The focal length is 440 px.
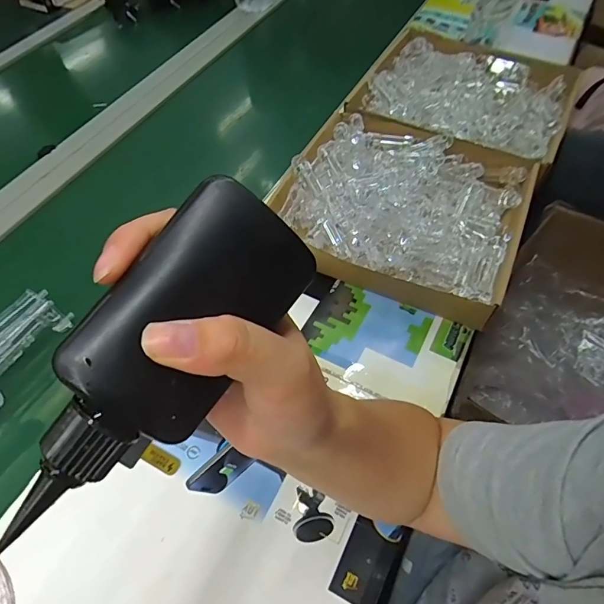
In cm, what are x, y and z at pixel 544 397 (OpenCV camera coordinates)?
(42.1, 16.6, 76.4)

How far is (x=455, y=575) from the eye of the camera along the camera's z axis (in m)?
0.41

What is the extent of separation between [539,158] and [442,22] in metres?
0.57

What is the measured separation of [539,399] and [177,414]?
78.2 centimetres

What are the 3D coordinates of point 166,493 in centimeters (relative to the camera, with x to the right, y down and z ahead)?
(-13.0, 18.4, 42.2)

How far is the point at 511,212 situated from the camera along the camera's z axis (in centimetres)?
59.7

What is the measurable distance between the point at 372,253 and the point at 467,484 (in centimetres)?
30.7

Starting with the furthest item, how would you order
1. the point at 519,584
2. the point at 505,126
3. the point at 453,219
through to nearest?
1. the point at 505,126
2. the point at 453,219
3. the point at 519,584

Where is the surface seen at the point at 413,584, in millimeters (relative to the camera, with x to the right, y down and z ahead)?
(131, 331, 516)

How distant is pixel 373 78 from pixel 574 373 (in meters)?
0.57

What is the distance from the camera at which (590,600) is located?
0.757 ft

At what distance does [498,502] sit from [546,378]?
50.6 centimetres

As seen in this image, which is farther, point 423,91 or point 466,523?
point 423,91

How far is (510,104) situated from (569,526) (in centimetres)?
69.7

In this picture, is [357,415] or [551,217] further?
[551,217]

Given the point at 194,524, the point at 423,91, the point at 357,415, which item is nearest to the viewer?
the point at 357,415

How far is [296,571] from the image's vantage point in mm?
388

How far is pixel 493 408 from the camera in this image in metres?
0.80

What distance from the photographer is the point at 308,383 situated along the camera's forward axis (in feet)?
0.56

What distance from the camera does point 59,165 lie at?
72.5 centimetres

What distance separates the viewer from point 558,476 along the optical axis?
25.5cm

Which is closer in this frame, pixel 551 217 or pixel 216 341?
pixel 216 341

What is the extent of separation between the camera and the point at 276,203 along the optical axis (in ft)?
1.94
